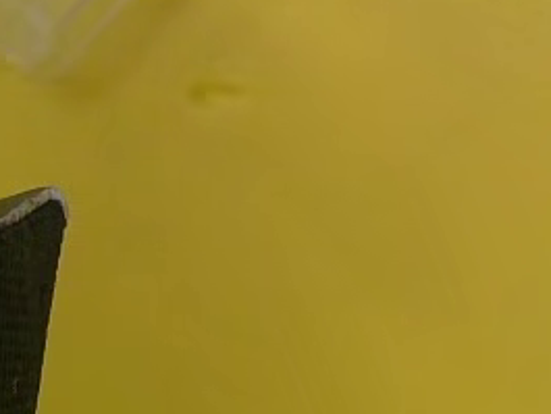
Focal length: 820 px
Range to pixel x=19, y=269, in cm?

Maybe 9 cm.

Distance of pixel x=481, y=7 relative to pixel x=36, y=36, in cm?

Close to 16 cm.

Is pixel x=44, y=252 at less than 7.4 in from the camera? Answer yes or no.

yes

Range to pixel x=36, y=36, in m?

0.19 m from the camera.

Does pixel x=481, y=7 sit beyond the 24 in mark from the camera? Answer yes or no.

no

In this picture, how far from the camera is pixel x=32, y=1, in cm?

The depth is 19 cm.

